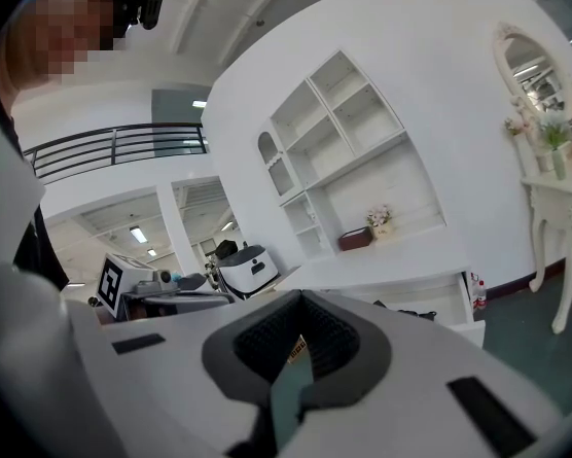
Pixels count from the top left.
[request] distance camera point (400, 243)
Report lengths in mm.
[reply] Approximately 684 millimetres.
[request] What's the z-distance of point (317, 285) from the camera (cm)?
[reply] Depth: 76.7 centimetres.
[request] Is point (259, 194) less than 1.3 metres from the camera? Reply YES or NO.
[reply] NO.
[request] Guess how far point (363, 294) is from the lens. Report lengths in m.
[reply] 0.667 metres.
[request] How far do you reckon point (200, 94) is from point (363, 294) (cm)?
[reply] Looks like 548.9 centimetres.
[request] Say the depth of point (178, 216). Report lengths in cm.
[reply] Somewhere near 202.6 centimetres.
